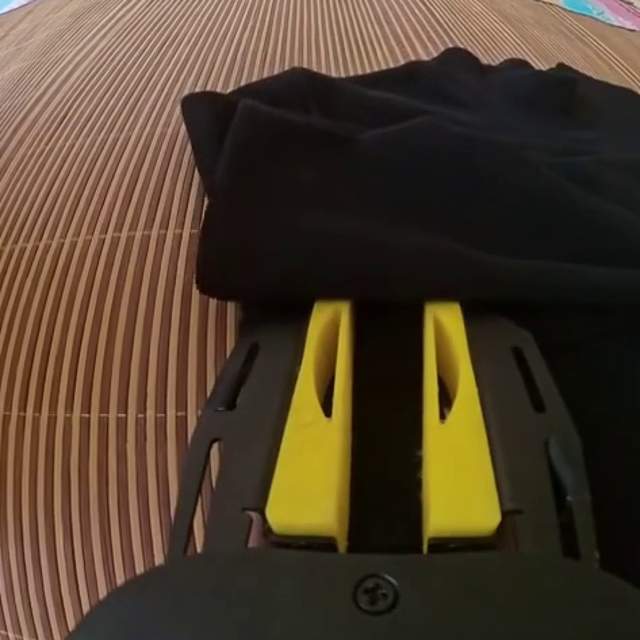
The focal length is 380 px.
<question>Quick one: the spot at (238, 58) nearer the lens than the spot at (160, 371)?
(1) Yes (2) No</question>
<answer>(2) No</answer>
<question>Give me the range from the camera to the spot at (179, 279).
(1) 2.2 centimetres (2) 20.1 centimetres (3) 4.7 centimetres (4) 9.7 centimetres</question>
<answer>(2) 20.1 centimetres</answer>
<question>Judging from the image, how far is the spot at (160, 371) from the spot at (579, 11)?
(1) 50.2 centimetres (2) 103.8 centimetres (3) 11.7 centimetres (4) 24.3 centimetres</question>
<answer>(2) 103.8 centimetres</answer>
<question>Estimate, in the real 3D scene, the distance from the spot at (110, 39) to the spot at (183, 10).
(1) 10.8 centimetres (2) 5.4 centimetres (3) 21.6 centimetres</question>
<answer>(1) 10.8 centimetres</answer>
<question>For the spot at (148, 98) and the spot at (110, 39), which is farther from the camera?
(1) the spot at (110, 39) (2) the spot at (148, 98)</question>
<answer>(1) the spot at (110, 39)</answer>
